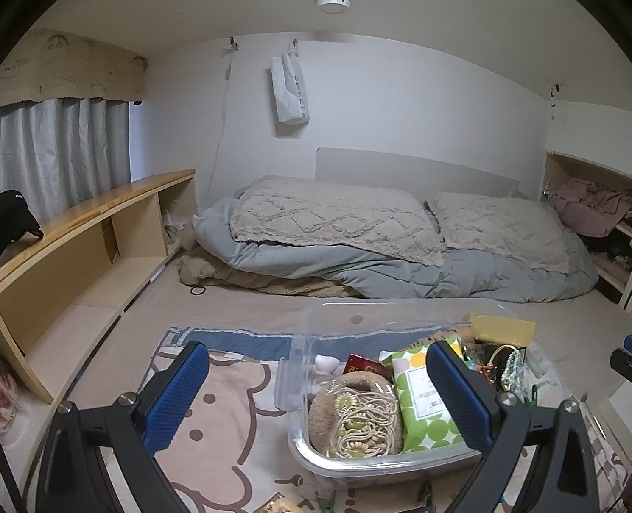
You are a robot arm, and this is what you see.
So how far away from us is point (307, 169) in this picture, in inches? 44 in
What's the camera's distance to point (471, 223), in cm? 84 cm
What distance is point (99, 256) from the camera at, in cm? 73 cm
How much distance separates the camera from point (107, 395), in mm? 344 mm
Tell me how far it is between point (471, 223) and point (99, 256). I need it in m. 1.40 m
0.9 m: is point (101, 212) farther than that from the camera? No
